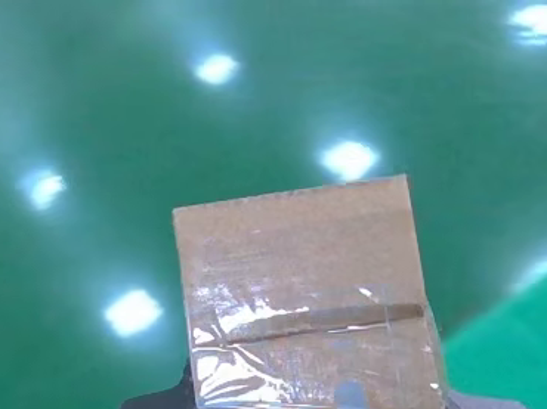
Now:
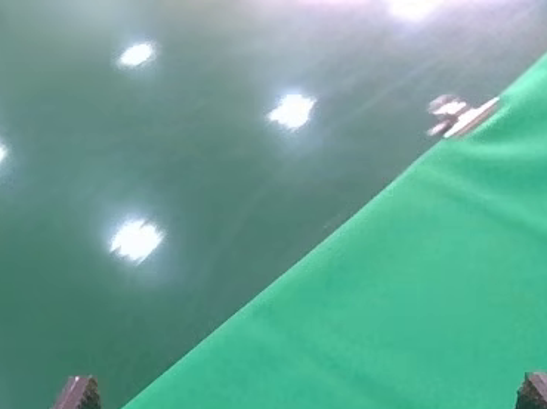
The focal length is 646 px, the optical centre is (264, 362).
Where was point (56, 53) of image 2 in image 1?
out of view
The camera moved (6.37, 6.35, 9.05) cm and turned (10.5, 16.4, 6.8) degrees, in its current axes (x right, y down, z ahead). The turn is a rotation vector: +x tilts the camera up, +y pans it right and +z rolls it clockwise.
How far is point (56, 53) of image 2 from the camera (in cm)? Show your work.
In image 1: out of view, so can't triangulate
Estimated depth ≈ 81.9 cm
